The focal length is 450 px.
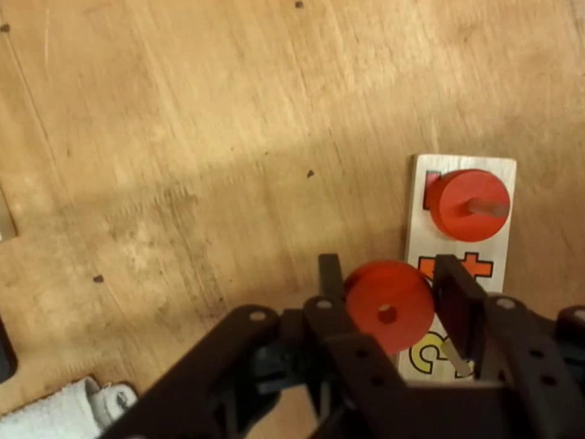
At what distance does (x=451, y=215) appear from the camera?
0.757ft

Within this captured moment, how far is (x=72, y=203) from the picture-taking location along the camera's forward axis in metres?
0.273

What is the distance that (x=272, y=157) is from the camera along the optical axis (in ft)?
0.850

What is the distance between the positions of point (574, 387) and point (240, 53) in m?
0.228

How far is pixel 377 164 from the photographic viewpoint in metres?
0.254

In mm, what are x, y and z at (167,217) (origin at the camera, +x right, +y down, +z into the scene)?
(-74, -1, 268)

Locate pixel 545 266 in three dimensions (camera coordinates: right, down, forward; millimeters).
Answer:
(145, 27, 252)

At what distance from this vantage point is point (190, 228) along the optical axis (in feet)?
0.878

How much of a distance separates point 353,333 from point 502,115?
0.190m

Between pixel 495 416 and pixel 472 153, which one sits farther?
pixel 472 153

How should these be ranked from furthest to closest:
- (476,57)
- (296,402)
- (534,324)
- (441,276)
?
1. (296,402)
2. (476,57)
3. (441,276)
4. (534,324)

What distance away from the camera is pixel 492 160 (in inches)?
9.41

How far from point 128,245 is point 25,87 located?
4.31 inches

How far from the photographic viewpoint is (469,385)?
96 millimetres

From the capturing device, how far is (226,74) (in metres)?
0.256

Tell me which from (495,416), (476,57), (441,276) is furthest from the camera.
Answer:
(476,57)

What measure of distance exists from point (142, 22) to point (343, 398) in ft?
0.801

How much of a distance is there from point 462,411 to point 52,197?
26.2 cm

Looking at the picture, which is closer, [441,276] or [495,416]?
[495,416]

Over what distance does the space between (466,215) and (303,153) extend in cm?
9.5

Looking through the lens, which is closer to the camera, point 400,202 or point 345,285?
point 345,285

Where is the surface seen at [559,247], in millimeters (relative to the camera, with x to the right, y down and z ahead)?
(153, 16, 250)

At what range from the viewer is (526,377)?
87 mm
